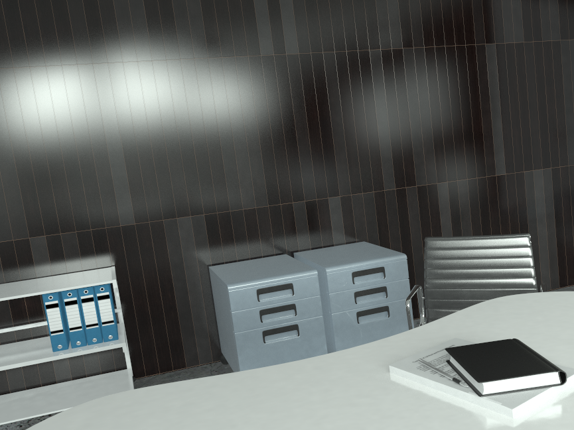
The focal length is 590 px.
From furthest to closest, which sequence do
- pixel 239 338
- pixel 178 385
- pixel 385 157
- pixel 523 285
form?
pixel 385 157
pixel 239 338
pixel 523 285
pixel 178 385

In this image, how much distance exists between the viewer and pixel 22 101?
307 centimetres

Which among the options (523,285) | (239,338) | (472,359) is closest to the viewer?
(472,359)

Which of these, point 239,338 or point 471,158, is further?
point 471,158

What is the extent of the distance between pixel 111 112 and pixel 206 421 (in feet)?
7.95

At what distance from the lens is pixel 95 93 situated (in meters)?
3.17

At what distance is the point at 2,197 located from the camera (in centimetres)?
308

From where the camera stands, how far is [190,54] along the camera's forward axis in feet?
10.8

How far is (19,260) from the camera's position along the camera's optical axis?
3.14 metres

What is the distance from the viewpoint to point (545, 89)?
158 inches

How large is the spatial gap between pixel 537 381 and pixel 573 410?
76mm

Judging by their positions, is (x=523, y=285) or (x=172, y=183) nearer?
(x=523, y=285)

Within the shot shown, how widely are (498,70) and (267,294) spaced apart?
7.34 ft

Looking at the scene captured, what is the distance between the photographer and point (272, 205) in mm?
3507

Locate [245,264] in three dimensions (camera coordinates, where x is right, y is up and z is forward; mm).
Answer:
(-236, -281, 3345)

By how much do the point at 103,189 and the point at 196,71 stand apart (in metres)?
0.83

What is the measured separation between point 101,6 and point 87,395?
6.68 ft

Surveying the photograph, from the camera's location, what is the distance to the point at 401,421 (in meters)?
1.03

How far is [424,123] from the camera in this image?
148 inches

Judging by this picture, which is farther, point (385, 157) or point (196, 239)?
point (385, 157)

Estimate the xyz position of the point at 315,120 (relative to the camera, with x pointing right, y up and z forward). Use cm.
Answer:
(17, 57, 354)

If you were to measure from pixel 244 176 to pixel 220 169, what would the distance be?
146 mm

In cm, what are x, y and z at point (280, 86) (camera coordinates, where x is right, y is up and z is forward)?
(-4, 76, 346)
